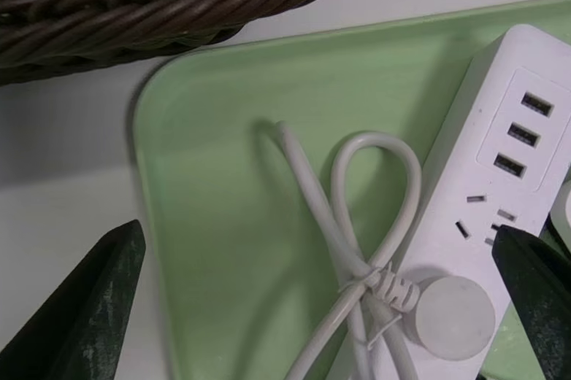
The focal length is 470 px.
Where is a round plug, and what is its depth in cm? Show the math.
Location: (453, 317)
Edge pixels: (430, 353), (475, 282)
Apparent size = √((475 − 430)² + (353 − 282)²) = 84 px
Real size ≈ 3.1 cm
Distance = focal length × real size / apparent size = 470 × 3.1 / 84 = 17.3 cm
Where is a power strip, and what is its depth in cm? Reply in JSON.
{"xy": [458, 264], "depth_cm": 18.8}
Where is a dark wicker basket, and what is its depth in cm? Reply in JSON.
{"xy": [55, 46], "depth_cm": 12.7}
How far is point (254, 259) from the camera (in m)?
0.218
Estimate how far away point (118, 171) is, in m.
0.220
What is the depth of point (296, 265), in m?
0.218
